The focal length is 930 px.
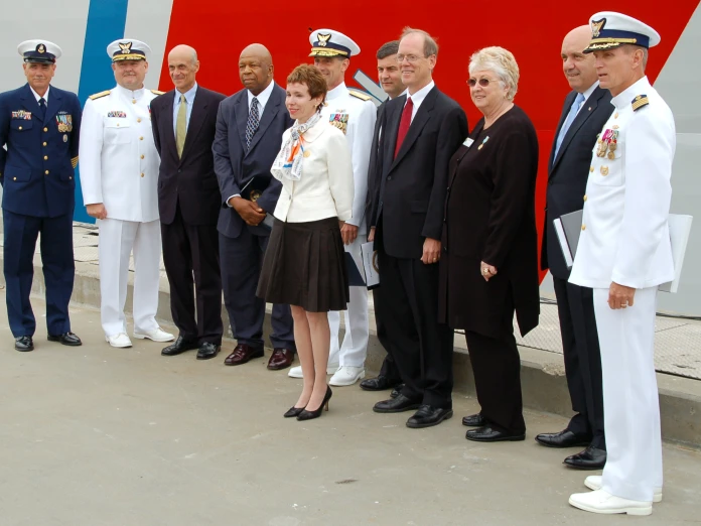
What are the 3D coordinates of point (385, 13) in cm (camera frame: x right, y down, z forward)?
(22, -160, 596)

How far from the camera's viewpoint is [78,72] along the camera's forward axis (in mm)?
8296

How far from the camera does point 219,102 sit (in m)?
5.26

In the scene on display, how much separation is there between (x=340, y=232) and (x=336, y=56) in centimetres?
103

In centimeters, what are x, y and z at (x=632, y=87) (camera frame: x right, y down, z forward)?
(94, -58, 310)

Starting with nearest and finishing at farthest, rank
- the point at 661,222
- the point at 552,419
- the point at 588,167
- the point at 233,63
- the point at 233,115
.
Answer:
1. the point at 661,222
2. the point at 588,167
3. the point at 552,419
4. the point at 233,115
5. the point at 233,63

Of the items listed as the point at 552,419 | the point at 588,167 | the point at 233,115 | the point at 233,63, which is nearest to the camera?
the point at 588,167

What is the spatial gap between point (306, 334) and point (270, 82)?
1549 mm

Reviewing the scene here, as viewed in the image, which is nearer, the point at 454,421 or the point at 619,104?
the point at 619,104

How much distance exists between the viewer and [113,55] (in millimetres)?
5446

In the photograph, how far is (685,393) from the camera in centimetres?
380

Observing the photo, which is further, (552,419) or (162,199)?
(162,199)

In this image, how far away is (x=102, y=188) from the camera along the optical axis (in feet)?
17.8

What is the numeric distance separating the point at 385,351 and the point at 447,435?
0.99 metres

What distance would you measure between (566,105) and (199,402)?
85.7 inches

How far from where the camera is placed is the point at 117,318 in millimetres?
5618

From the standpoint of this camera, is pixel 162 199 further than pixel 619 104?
Yes

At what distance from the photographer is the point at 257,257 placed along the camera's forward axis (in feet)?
17.0

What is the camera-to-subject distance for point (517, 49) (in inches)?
211

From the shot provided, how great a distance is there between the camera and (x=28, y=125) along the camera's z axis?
17.5 ft

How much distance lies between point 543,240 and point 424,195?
56 cm

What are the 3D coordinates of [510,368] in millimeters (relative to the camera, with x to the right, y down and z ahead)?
(661, 436, 3847)

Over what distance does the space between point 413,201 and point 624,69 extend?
123 centimetres
